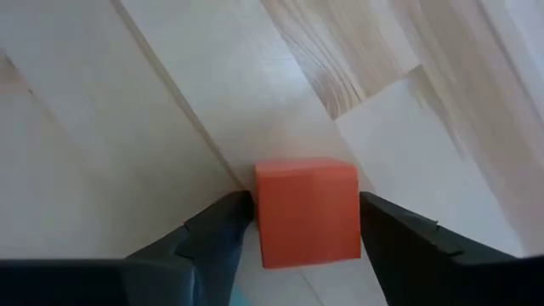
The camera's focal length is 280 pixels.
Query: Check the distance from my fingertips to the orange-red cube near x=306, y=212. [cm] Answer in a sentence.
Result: The distance separating the orange-red cube near x=306, y=212 from the fingertips is 2.5 cm.
